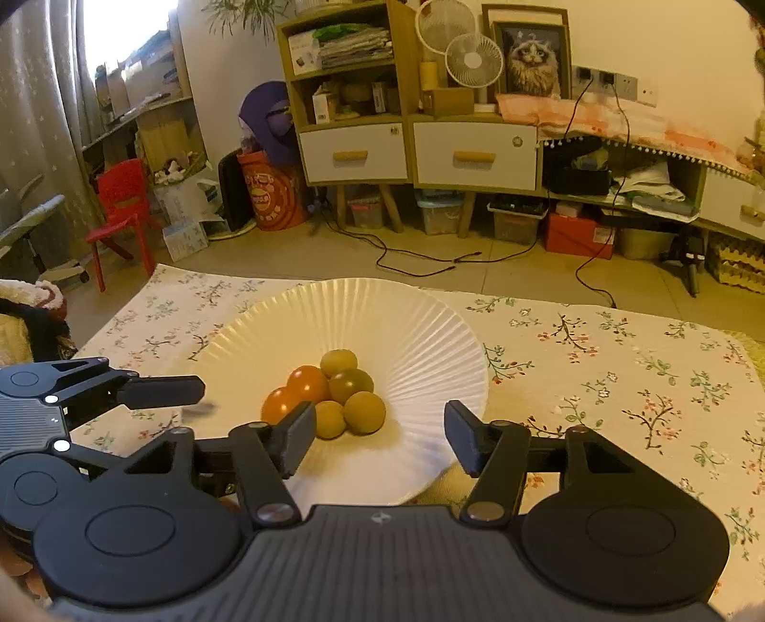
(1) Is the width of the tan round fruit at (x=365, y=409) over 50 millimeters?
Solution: Nope
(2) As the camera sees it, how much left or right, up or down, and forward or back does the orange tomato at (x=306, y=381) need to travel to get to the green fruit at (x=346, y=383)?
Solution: 27 millimeters to the right, then 2 millimeters down, then 4 millimeters forward
